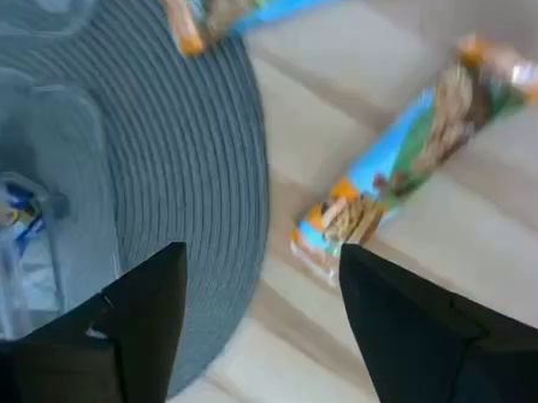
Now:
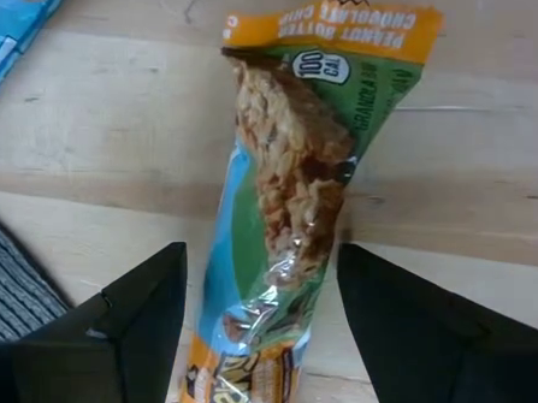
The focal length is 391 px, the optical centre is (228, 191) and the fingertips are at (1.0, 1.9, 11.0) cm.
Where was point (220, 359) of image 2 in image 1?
[361, 193]
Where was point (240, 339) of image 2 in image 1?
[378, 188]
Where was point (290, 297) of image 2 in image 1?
[415, 177]
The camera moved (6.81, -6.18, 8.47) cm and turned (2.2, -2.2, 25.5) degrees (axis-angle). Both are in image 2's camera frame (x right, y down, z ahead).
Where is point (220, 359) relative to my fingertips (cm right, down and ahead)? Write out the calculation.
Match in image 1: (361, 193)
Lens distortion: small
Without the rotation = (361, 193) rotated by (-2.2, 2.2, -25.5) degrees = (368, 146)
Shift in y = 146 - 359 = -213 px
Pixels from centre = 146 - 191 = -45 px
Depth = (focal length × move down - pixels from centre × move ahead) / shift = (391 × (-6.18) - (-45) × 8.47) / (-213) = (-2416.38 - (-381.15)) / (-213) = -2035.23 / (-213) = 9.6 cm
Right of the camera = (x - centre x) × depth / focal length = (220 - 228) × 9.6 / 391 = -0.2 cm
Down from the camera = (y - centre y) × depth / focal length = (359 - 191) × 9.6 / 391 = 4.1 cm
Offset = (right, down, depth) - fingertips = (-0.2, 4.1, 9.6) - (1.0, 1.9, 11.0) = (-1.2, 2.2, -1.4) cm
Between the fingers? maybe
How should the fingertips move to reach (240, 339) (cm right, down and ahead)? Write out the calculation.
Match in image 1: (378, 188)
Lens distortion: small
Without the rotation = (378, 188) rotated by (-2.2, 2.2, -25.5) degrees = (382, 134)
Shift in y = 134 - 339 = -205 px
Pixels from centre = 134 - 191 = -57 px
Depth = (focal length × move down - pixels from centre × move ahead) / shift = (391 × (-6.18) - (-57) × 8.47) / (-205) = (-2416.38 - (-482.79)) / (-205) = -1933.59 / (-205) = 9.4 cm
Right of the camera = (x - centre x) × depth / focal length = (240 - 228) × 9.4 / 391 = 0.3 cm
Down from the camera = (y - centre y) × depth / focal length = (339 - 191) × 9.4 / 391 = 3.6 cm
Offset = (right, down, depth) - fingertips = (0.3, 3.6, 9.4) - (1.0, 1.9, 11.0) = (-0.7, 1.7, -1.6) cm
Between the fingers? maybe
